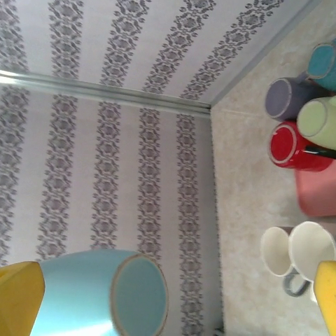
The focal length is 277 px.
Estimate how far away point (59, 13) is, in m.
0.61
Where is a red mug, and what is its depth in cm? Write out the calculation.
Location: (296, 147)
Edges: (271, 135), (325, 168)
Apparent span = sqrt((325 - 271)^2 + (168 - 135)^2) = 63 px
Actual span: about 11.1 cm
Distance from the camera = focal length * actual span / apparent span = 277 * 11.1 / 63 = 48.8 cm
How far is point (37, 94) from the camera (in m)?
0.81
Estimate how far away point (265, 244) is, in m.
0.50
